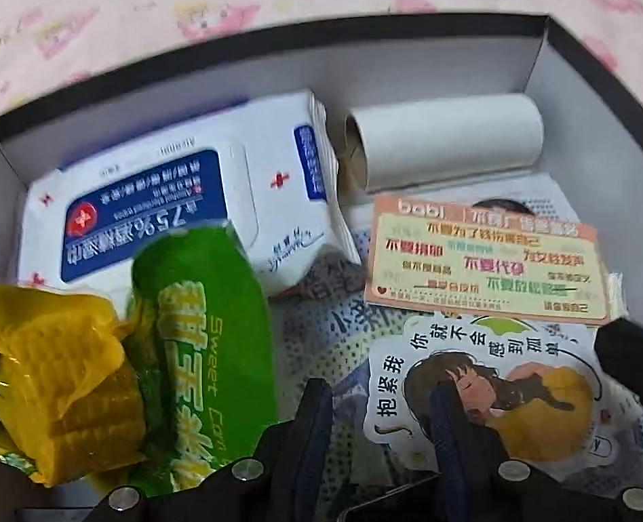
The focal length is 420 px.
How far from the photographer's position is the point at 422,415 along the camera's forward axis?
12.9 centimetres

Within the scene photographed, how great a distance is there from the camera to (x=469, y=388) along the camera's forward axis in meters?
0.135

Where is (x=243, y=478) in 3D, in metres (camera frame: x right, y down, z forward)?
(-0.017, 0.044, 0.076)

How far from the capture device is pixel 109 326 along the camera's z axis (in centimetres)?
11.4

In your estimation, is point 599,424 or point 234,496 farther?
point 599,424

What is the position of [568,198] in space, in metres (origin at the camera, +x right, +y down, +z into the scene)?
(0.128, -0.034, 0.189)

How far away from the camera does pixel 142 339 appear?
121mm

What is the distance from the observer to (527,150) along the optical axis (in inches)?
7.63

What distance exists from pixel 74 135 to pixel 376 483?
0.641 ft

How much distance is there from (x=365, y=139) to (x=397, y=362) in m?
0.099

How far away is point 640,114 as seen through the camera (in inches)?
5.14

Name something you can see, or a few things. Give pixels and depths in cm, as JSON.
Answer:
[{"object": "white roll", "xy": [449, 135], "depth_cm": 18.7}, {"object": "orange card", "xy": [490, 264], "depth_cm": 16.6}, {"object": "dotted printed sheet", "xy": [327, 346], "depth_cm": 15.6}, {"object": "box", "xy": [618, 115], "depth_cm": 14.3}]

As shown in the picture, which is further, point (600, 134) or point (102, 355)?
point (600, 134)

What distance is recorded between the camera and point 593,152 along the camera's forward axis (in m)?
0.166

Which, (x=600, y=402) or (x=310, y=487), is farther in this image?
(x=600, y=402)

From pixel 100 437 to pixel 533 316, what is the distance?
0.162 meters

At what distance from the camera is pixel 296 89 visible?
18.2 cm

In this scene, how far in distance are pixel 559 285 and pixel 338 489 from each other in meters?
0.123
